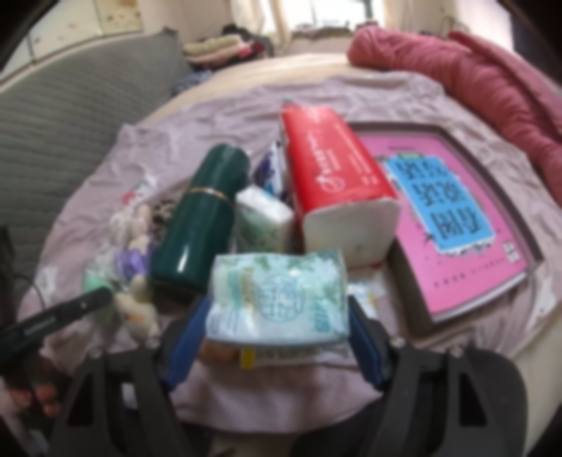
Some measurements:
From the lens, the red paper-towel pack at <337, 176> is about 147mm away.
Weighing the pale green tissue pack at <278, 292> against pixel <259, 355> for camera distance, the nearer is the pale green tissue pack at <278, 292>.
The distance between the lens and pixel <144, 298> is 166mm.
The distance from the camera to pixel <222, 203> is 208mm.
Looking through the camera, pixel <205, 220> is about 189mm away.
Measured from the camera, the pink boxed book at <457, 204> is 207mm away.
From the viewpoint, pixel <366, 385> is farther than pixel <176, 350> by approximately 69mm.
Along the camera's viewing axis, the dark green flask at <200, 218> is 187mm out.
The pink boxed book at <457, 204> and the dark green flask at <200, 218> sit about 305mm from each other.
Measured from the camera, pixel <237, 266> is 121mm away.
